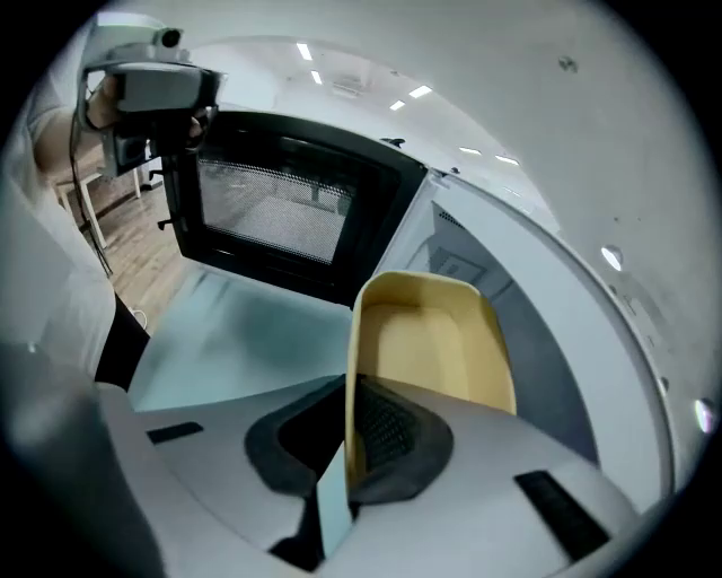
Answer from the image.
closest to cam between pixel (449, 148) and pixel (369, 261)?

Pixel (369, 261) is closest.

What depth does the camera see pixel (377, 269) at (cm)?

About 24.7cm from the camera.

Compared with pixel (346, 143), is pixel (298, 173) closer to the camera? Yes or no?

No.

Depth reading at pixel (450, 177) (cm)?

13.5cm, roughly.

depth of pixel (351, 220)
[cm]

Approximately 20.6cm.

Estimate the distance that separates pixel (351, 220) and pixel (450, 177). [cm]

Just about 12.2cm.

